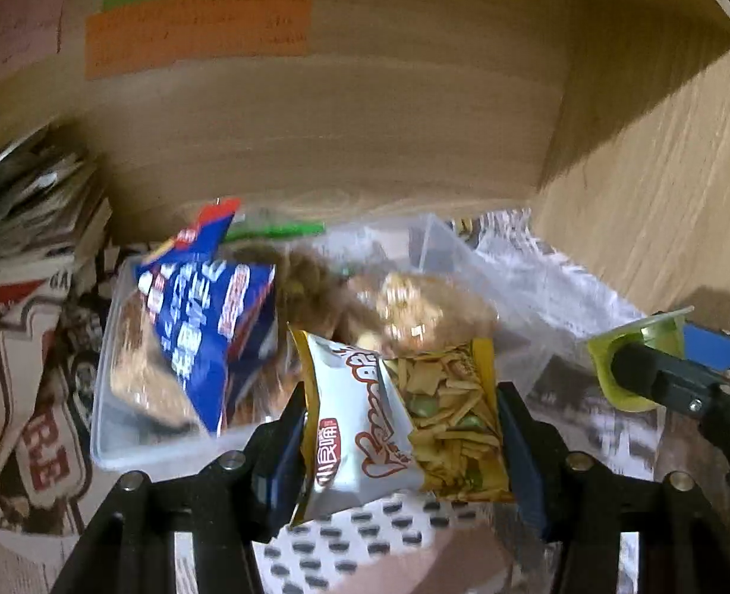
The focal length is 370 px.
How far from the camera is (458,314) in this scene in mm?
201

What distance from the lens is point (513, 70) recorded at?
32.5cm

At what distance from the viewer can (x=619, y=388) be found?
119 mm

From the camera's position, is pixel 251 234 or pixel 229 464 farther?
pixel 251 234

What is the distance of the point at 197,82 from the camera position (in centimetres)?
25.1

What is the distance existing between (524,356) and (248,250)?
0.558ft

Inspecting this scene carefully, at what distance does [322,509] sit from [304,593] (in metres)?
0.103

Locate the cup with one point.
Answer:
(665, 340)

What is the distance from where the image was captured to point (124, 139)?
25.4cm

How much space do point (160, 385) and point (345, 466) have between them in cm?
11.5

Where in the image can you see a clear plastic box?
(110, 436)

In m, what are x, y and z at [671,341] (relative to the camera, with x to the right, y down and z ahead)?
(0.128, 0.019, 0.113)

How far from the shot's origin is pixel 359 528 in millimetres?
169

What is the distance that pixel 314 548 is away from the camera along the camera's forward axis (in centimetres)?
15.8

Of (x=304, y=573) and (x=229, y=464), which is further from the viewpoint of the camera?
(x=304, y=573)

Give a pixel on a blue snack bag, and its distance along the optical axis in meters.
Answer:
(205, 323), 0.140 meters

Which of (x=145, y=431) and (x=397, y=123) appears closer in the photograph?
(x=145, y=431)

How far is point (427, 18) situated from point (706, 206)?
322 millimetres

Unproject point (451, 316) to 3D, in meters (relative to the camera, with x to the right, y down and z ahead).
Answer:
(0.046, 0.011, 0.192)

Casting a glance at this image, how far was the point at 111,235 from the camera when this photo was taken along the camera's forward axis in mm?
302
